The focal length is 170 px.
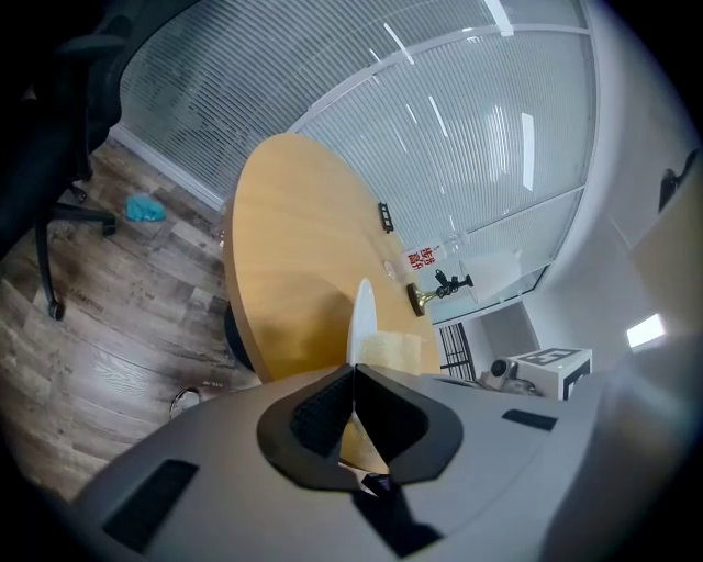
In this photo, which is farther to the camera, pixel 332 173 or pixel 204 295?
pixel 204 295

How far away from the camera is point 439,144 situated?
1.939 ft

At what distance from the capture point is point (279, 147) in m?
0.222

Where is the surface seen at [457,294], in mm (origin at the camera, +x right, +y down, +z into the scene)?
(1319, 153, 1849)

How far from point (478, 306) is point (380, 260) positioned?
2.742m

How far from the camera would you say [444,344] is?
9.048ft

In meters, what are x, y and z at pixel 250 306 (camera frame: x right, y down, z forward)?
(-0.076, 0.019, 0.115)

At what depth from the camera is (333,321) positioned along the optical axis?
190 millimetres

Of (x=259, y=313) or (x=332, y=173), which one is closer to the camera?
(x=259, y=313)

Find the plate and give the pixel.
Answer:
[361, 313]

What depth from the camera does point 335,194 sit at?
1.138 feet

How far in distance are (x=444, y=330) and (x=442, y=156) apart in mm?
2899

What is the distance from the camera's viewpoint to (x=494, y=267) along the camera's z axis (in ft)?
1.398

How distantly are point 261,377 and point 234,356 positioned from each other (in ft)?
2.453

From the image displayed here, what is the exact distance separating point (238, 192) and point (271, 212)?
0.041 metres

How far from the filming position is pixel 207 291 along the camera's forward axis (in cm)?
62.6

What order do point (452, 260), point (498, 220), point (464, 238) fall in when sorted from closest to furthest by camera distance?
point (464, 238) → point (498, 220) → point (452, 260)

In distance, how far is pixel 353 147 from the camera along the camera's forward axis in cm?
62.4
